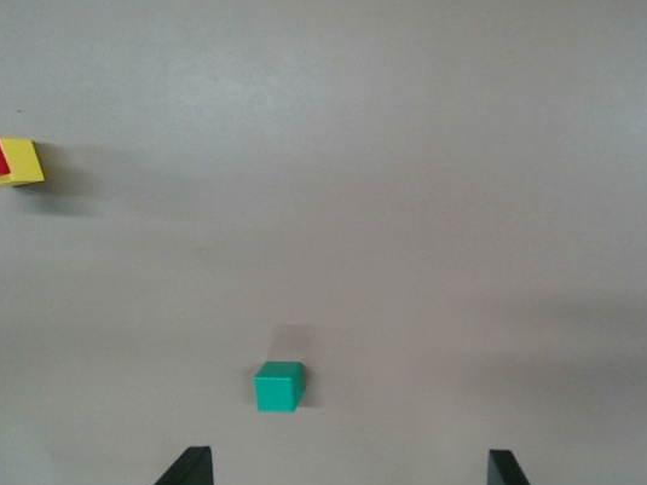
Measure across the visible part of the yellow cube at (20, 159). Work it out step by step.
Actual span ≈ 5.6 cm
Edges: (20, 139), (20, 184)
Span in pixels = 184 - 139 = 45 px
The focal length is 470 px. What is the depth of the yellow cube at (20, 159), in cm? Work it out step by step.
Depth = focal length * actual span / span in pixels = 470 * 5.6 / 45 = 58.5 cm
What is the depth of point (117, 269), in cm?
61.0
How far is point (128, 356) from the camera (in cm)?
64.3
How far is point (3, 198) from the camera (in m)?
0.594
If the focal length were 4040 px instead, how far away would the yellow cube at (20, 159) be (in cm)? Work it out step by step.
Depth = focal length * actual span / span in pixels = 4040 * 5.6 / 45 = 502.8 cm
